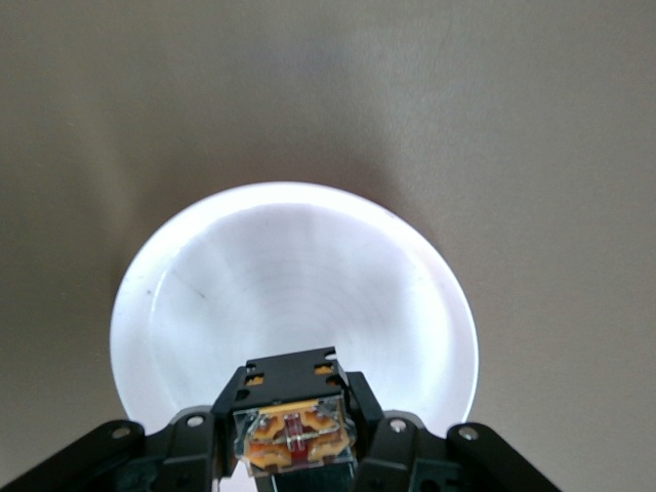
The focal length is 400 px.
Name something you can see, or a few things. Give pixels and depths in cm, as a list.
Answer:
- orange switch (298, 437): 11.7 cm

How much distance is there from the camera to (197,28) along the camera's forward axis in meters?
0.179

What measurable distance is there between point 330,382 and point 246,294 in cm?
8.5

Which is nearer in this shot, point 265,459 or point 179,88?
point 265,459

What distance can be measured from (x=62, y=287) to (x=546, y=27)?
0.887 feet

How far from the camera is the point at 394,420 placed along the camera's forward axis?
11.8 centimetres

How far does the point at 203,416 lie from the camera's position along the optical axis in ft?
0.391

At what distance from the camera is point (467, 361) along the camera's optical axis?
193 mm

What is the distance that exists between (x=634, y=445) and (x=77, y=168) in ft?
1.079

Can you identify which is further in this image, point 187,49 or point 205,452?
point 187,49

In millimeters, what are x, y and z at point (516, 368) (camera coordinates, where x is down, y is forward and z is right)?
(64, 209, 98)

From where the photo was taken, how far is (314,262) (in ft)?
0.640

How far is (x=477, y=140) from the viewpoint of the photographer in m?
0.183

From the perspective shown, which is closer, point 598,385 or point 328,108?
point 328,108

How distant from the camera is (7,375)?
228mm

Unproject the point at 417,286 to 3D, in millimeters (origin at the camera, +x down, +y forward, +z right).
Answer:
(19, 192, 42)

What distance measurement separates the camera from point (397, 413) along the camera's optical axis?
122mm

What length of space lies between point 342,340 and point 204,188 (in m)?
0.104
